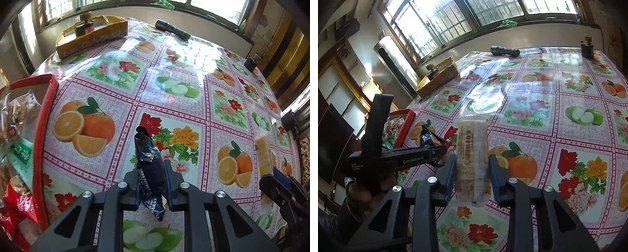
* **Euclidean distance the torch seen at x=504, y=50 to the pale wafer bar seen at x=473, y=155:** 51.6 cm
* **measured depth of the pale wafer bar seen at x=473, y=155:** 11.3 cm
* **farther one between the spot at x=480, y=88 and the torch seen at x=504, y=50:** the torch seen at x=504, y=50
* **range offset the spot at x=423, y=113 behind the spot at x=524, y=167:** 19.3 cm
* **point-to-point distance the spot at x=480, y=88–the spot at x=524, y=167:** 26.8 cm
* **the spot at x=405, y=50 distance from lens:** 152.5 cm
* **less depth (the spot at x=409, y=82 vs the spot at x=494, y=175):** the spot at x=494, y=175
